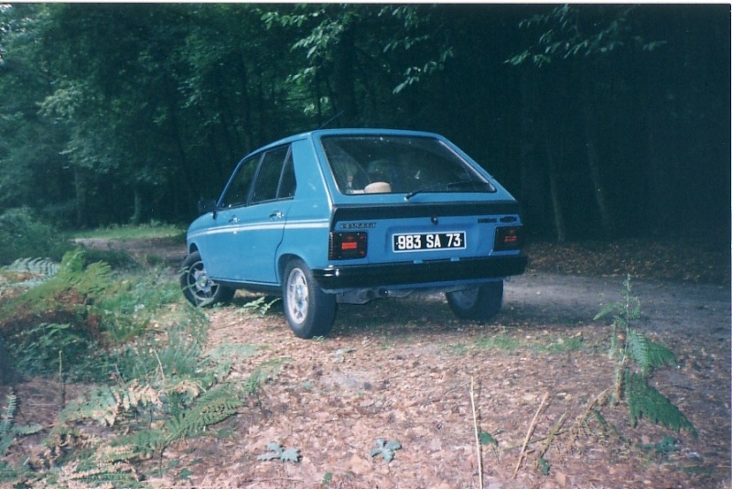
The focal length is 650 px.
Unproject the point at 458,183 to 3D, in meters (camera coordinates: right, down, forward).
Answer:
(0.82, -0.54, 5.77)

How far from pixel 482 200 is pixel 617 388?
2258 mm

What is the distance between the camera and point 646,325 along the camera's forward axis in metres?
6.00

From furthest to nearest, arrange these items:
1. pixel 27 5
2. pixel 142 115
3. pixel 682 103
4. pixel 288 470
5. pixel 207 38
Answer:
1. pixel 142 115
2. pixel 207 38
3. pixel 682 103
4. pixel 27 5
5. pixel 288 470

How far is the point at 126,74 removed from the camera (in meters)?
21.0

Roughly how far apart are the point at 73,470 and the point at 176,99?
21.6 metres

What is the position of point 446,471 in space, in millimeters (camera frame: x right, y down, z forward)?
(383, 1084, 3121)

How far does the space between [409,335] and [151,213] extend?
124 feet

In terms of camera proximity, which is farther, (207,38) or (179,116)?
(179,116)

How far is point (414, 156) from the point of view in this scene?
598 centimetres

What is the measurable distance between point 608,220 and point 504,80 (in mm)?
4743

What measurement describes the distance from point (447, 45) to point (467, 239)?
8484mm

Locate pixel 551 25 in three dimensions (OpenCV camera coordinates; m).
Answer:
(3.25, -3.84, 11.44)

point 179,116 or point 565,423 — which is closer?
point 565,423

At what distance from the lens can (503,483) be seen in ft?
9.81

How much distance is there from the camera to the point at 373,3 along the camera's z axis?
43.2 ft

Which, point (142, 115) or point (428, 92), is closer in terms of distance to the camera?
point (428, 92)

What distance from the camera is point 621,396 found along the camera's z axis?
3803 millimetres

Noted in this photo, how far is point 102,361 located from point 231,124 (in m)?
21.6

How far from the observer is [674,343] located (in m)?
5.20

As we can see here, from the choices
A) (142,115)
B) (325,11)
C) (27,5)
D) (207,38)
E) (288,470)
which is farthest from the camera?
(142,115)

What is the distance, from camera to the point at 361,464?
323 cm

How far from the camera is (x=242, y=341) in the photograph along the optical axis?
19.6ft
